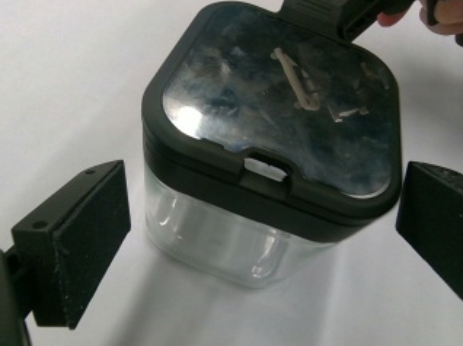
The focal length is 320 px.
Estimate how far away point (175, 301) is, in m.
0.136
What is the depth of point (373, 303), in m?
0.155
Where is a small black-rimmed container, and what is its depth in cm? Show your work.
Location: (271, 102)
Opposite edges: (145, 148), (400, 140)
Apparent size = sqrt((400 - 145)**2 + (148 - 140)**2) = 255 px
Actual size ~ 7.3 cm
Depth = focal length * actual size / apparent size = 320 * 7.3 / 255 = 9.2 cm
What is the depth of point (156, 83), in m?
0.087
